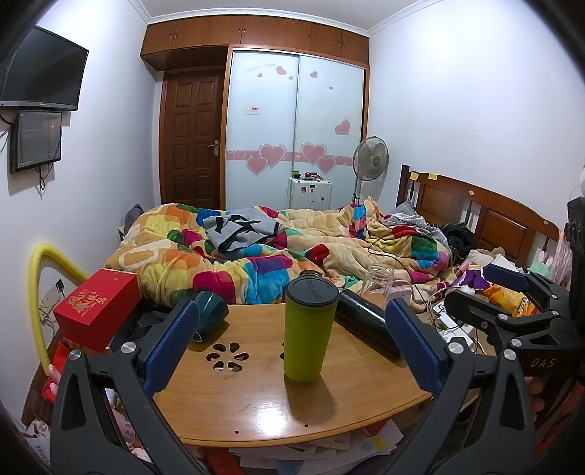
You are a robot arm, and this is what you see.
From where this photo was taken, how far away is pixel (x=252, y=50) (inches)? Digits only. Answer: 67.6
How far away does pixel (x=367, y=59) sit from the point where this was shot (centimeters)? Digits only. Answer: 193.1
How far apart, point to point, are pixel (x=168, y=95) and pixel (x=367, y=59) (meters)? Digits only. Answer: 2.507
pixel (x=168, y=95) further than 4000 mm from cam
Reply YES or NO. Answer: NO
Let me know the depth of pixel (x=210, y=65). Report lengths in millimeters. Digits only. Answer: 2083
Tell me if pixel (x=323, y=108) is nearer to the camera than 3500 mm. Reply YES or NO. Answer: YES
